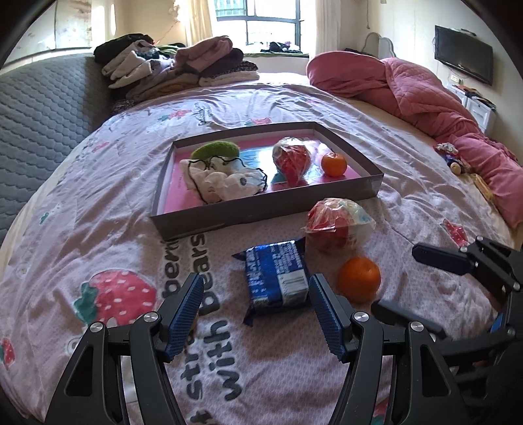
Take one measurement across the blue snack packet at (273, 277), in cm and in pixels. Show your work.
Physical size: about 5.6 cm
Endpoints: (268, 244), (279, 311)
Size in pixels = sqrt((279 - 268)^2 + (311 - 244)^2) = 68 px
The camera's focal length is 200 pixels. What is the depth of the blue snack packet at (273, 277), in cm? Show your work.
Distance from the camera = focal length * physical size / size in pixels = 200 * 5.6 / 68 = 16.5 cm
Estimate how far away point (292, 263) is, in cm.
16.0
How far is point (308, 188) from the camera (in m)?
0.218
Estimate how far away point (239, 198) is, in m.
0.205
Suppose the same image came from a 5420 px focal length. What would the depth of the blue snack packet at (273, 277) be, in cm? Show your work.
Distance from the camera = focal length * physical size / size in pixels = 5420 * 5.6 / 68 = 446.4 cm
